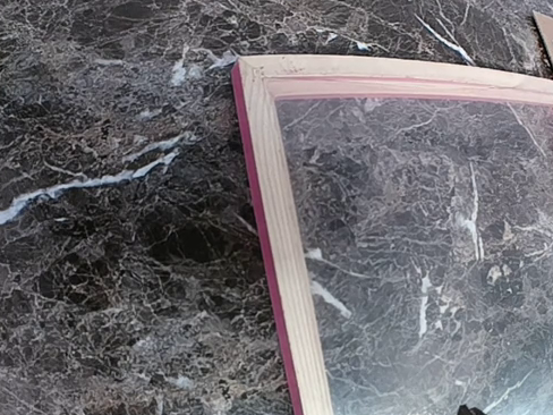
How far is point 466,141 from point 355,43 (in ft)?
0.35

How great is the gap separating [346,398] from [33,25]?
29.2 centimetres

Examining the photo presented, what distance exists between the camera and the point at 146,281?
186 millimetres

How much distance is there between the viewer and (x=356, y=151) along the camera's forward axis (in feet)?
0.76

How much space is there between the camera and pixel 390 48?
0.25 meters

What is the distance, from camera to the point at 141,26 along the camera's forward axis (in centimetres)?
20.6

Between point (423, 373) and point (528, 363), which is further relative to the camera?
point (528, 363)

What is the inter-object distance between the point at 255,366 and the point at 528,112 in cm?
30.8

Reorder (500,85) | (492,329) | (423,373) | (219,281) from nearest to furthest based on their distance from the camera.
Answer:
(219,281) < (423,373) < (492,329) < (500,85)

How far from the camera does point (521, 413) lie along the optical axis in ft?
0.80

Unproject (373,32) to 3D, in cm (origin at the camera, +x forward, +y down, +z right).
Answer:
(25.2, -12.5, 6.8)

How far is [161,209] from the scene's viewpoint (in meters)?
0.19

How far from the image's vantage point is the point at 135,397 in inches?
6.86

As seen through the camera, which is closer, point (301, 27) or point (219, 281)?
point (219, 281)

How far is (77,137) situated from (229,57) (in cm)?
9.8

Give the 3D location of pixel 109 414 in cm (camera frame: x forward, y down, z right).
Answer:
(16.9, 10.5, -8.8)

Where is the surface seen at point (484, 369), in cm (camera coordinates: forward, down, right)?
(23.6, 11.5, 15.1)

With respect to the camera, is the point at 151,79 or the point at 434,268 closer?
the point at 151,79

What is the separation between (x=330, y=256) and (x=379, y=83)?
119 mm

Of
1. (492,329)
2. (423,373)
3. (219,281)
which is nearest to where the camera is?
(219,281)

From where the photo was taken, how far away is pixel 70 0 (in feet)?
0.64

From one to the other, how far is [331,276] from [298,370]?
5.8 cm

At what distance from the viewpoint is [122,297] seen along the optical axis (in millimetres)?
182
